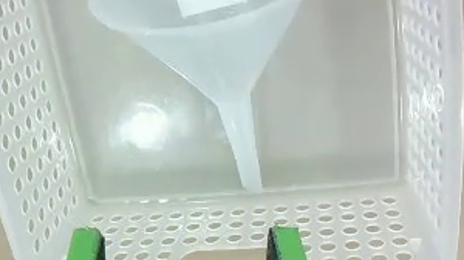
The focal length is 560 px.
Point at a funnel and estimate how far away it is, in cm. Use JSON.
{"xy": [133, 2], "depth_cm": 29.1}
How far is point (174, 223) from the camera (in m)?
0.308
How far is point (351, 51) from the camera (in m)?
0.277
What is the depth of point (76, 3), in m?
0.297
